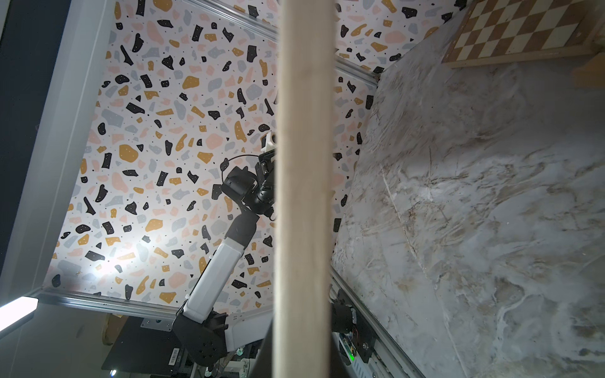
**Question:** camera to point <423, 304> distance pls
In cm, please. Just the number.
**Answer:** 39.5

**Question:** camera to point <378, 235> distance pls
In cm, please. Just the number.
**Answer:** 57.4

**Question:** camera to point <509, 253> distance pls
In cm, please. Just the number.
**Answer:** 29.0

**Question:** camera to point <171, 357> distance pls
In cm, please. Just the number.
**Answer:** 80.6

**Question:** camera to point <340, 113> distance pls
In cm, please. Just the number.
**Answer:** 87.2

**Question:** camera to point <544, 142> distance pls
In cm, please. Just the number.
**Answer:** 28.6

